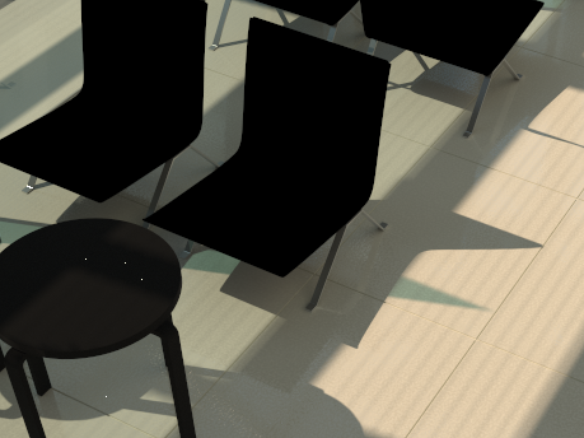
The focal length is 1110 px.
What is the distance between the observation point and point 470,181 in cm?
557

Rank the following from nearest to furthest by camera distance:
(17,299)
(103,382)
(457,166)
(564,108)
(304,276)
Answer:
(17,299)
(103,382)
(304,276)
(457,166)
(564,108)

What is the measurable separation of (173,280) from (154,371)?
85 cm

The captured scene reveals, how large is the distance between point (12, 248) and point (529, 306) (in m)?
2.20

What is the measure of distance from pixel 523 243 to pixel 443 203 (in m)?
0.47

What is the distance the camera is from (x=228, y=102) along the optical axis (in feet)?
20.2

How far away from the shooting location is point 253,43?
5.12 metres

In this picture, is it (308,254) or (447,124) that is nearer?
(308,254)

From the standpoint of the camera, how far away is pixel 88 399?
14.9ft

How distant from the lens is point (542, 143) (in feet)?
19.0

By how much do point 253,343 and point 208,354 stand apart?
200 millimetres

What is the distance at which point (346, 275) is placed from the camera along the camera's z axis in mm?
5065

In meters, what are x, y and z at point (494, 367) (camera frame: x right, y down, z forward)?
(0.85, 0.62, 4.59)

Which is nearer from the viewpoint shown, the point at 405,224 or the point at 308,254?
the point at 308,254

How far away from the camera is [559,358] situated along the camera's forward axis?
461 centimetres

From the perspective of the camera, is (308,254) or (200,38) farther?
(200,38)

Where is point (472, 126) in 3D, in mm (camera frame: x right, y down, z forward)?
(949, -479, 5874)

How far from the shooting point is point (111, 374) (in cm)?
465

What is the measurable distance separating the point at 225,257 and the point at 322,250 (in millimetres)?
446

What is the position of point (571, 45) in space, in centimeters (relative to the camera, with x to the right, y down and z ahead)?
(163, -101, 654)

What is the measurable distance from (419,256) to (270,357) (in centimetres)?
92

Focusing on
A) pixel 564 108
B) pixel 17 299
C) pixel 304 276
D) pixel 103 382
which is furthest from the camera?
pixel 564 108

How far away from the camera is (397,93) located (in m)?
6.19
